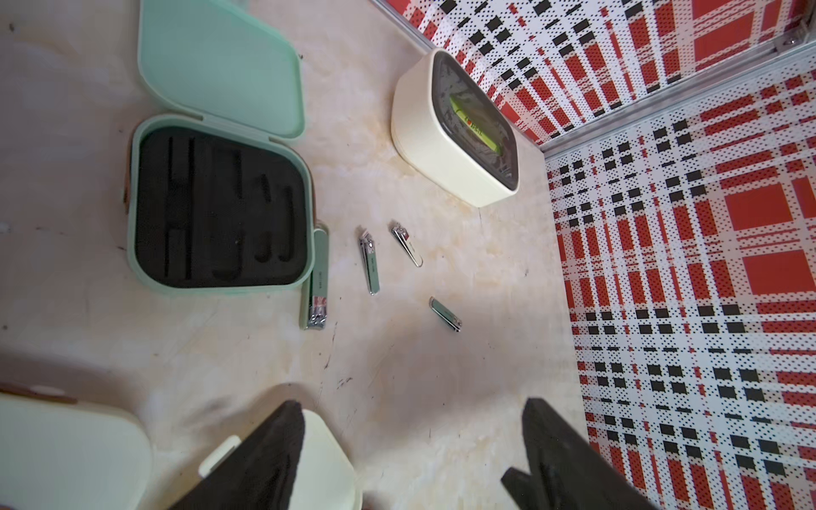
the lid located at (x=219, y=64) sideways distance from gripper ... 14 cm left
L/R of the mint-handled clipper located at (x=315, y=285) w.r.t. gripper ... left
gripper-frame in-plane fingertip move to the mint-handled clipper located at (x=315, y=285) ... 7 cm left, then 4 cm down
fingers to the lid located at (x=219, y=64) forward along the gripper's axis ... 18 cm
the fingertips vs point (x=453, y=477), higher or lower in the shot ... higher
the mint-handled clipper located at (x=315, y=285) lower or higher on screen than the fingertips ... higher
